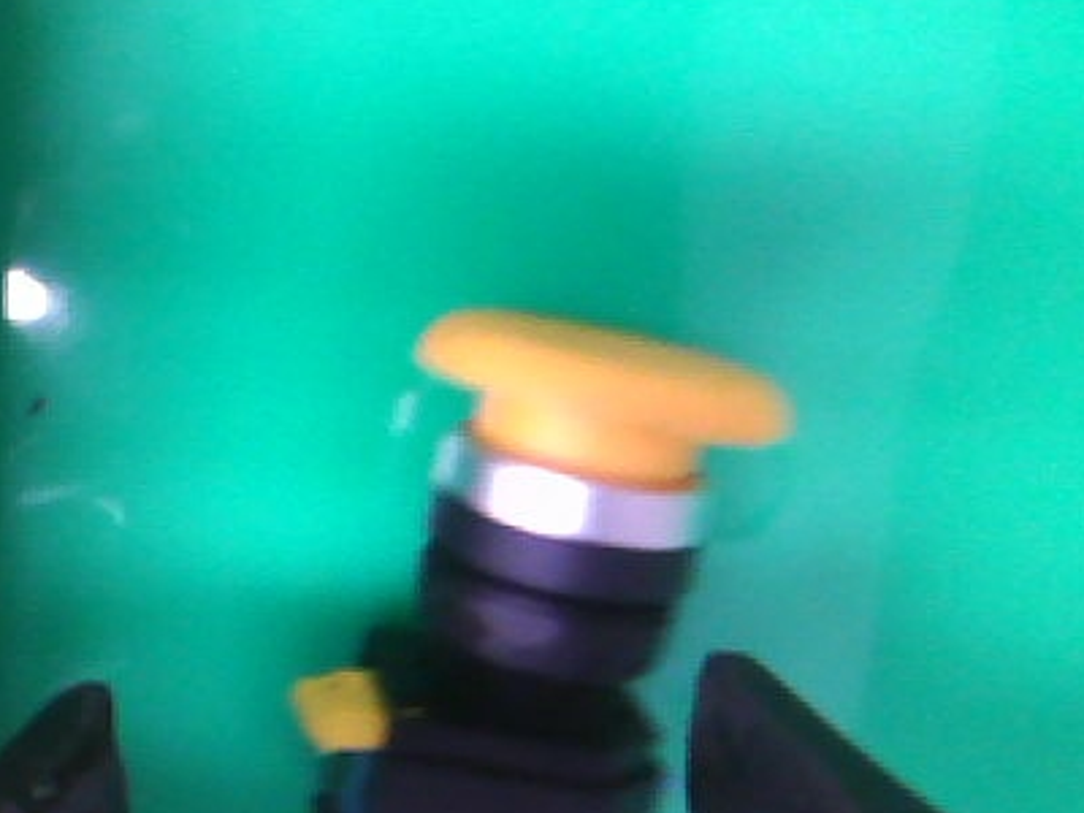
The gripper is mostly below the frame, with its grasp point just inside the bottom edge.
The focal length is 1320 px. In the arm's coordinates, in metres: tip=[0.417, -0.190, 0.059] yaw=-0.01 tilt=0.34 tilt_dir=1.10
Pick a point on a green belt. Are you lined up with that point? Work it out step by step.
Green belt: pixel (356, 117)
Spot straight below the gripper: (424, 774)
Error right in the image: about -0.002 m
Error up in the image: about 0.061 m
Image right, in the arm's axes = (cos(yaw), sin(yaw)) = (cos(-0.01), sin(-0.01)) = (1.000, -0.010)
Image up, in the arm's axes = (-sin(yaw), cos(yaw)) = (0.010, 1.000)
Move = error right * image right + error up * image up = -0.002 * (1.000, -0.010) + 0.061 * (0.010, 1.000) = (-0.001, 0.061) m
Target = tip + move = (0.417, -0.190) + (-0.001, 0.061) = (0.416, -0.129) m
Distance to move = sqrt((-0.001)^2 + 0.061^2) = 0.061 m
Lined up (within 0.02 m)? 0.061 >= 0.02, so no
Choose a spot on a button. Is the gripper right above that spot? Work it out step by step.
Button: pixel (537, 686)
Spot straight below the gripper: (424, 774)
Error right in the image: about 0.011 m
Error up in the image: about 0.007 m
Image right, in the arm's axes = (cos(yaw), sin(yaw)) = (cos(-0.01), sin(-0.01)) = (1.000, -0.010)
Image up, in the arm's axes = (-sin(yaw), cos(yaw)) = (0.010, 1.000)
Move = error right * image right + error up * image up = 0.011 * (1.000, -0.010) + 0.007 * (0.010, 1.000) = (0.011, 0.007) m
Target = tip + move = (0.417, -0.190) + (0.011, 0.007) = (0.428, -0.183) m
Distance to move = sqrt(0.011^2 + 0.007^2) = 0.013 m
Lined up (within 0.02 m)? 0.013 < 0.02, so yes
